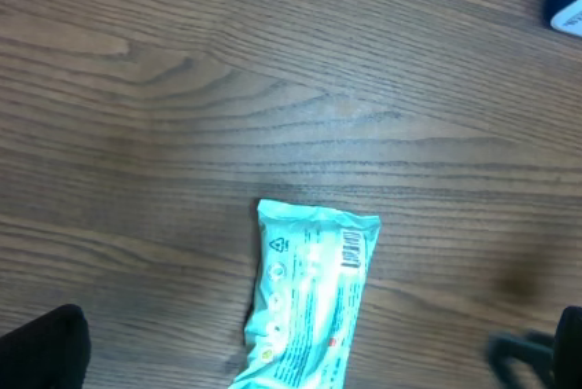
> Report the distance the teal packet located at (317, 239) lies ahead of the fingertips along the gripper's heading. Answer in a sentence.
For the fingertips to be even with the teal packet, the arm must advance 16.8 cm.
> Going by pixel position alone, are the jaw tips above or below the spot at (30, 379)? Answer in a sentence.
In the camera image, the jaw tips are above the spot at (30, 379).
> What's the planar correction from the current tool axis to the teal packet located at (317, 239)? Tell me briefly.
Move 0.2 cm to the right and 9.2 cm down.
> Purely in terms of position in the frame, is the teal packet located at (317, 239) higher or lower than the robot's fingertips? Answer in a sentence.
The teal packet located at (317, 239) is higher in the frame.
